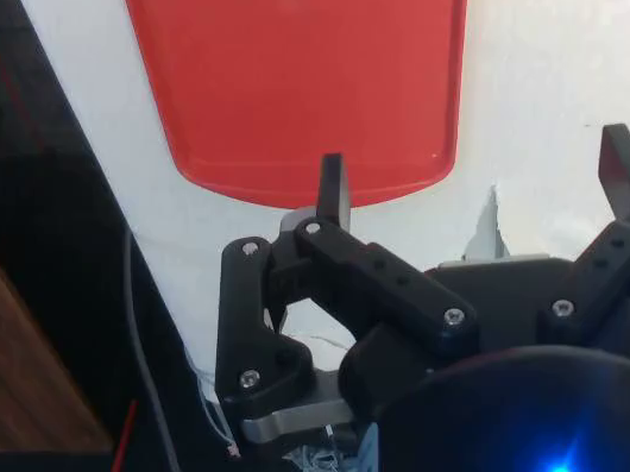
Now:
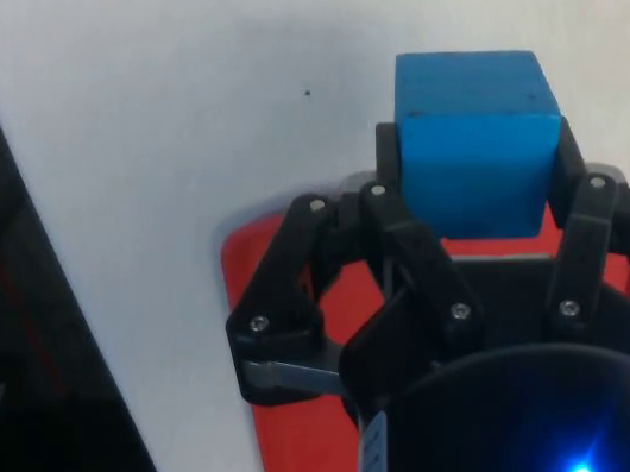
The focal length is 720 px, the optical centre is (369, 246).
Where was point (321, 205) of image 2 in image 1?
moved
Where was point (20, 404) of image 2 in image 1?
[2, 153]
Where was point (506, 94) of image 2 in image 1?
out of view
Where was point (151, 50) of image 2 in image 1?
out of view
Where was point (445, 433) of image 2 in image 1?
on the gripper
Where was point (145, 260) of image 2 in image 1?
out of view
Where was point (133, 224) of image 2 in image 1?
out of view
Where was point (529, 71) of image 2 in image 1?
out of view
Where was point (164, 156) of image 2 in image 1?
out of view
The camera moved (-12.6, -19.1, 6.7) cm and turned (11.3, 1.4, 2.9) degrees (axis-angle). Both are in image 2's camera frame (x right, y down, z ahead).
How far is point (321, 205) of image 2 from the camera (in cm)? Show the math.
Same point in image 1: it moved, so can't triangulate
Depth: about 18.9 cm
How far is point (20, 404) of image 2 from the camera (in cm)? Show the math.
Same point in image 1: (2, 153)
Lens distortion: small
With the camera's turn undone = (2, 153) rotated by (-11.3, -1.4, -2.9) degrees = (-20, 315)
Disparity in y = 315 - 404 = -89 px
Pixels from centre = 315 - 246 = 69 px
Depth = (focal length * move down - pixels from centre * move ahead) / disparity = (720 * (-19.1) - 69 * 6.7) / (-89) = (-13752 - 462.3) / (-89) = -14214.3 / (-89) = 159.7 cm
